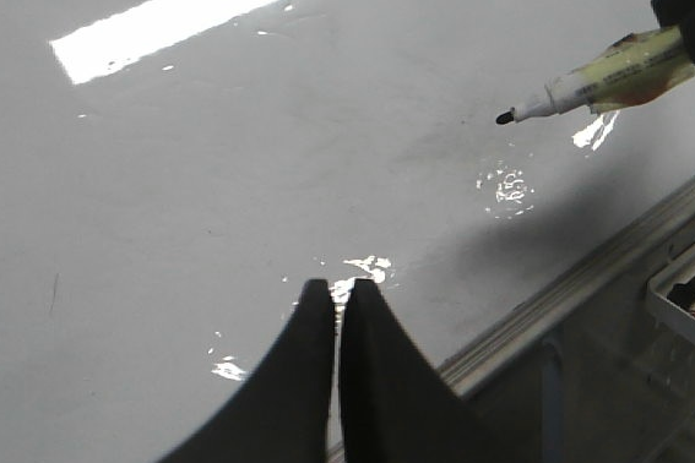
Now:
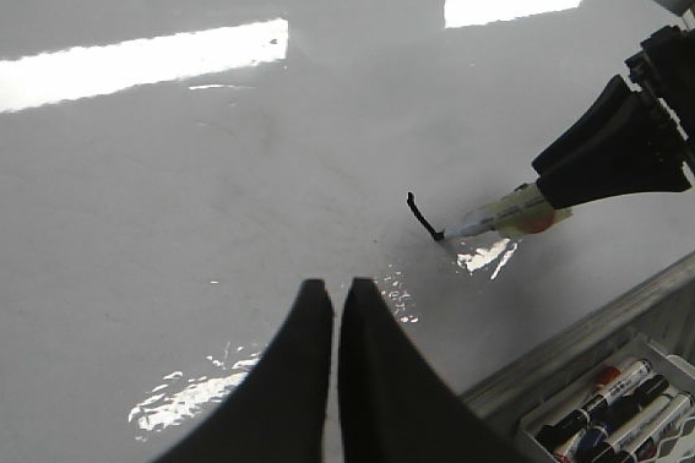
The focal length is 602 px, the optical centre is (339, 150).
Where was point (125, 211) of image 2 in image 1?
[206, 132]
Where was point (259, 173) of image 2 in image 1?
[330, 72]
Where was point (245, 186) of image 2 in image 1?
[319, 88]
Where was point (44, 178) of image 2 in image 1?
[123, 112]
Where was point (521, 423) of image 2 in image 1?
[649, 285]
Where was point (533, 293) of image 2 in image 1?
[647, 149]
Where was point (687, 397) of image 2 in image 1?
out of view
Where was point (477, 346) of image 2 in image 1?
[590, 212]
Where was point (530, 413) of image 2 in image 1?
[658, 274]
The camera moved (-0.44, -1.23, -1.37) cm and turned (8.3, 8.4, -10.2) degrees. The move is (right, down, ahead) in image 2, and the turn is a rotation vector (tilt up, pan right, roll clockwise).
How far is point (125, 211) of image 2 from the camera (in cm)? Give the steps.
Same point in image 1: (206, 132)
Lens distortion: small
With the camera's turn undone = (206, 132) rotated by (-8.3, -8.4, 10.2) degrees = (107, 188)
Parallax in y = 188 - 211 = -23 px
Pixels from centre = 188 - 150 = 38 px
Depth = (focal length * move down - pixels from centre * move ahead) / parallax = (602 * (-1.23) - 38 * (-1.37)) / (-23) = (-740.46 - (-52.06)) / (-23) = -688.4 / (-23) = 29.9 cm
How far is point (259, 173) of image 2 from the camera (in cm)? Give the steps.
Same point in image 1: (330, 72)
Lens distortion: small
With the camera's turn undone = (330, 72) rotated by (-8.3, -8.4, 10.2) degrees = (248, 151)
Parallax in y = 151 - 173 = -22 px
Pixels from centre = 151 - 150 = 1 px
Depth = (focal length * move down - pixels from centre * move ahead) / parallax = (602 * (-1.23) - 1 * (-1.37)) / (-22) = (-740.46 - (-1.37)) / (-22) = -739.09 / (-22) = 33.6 cm
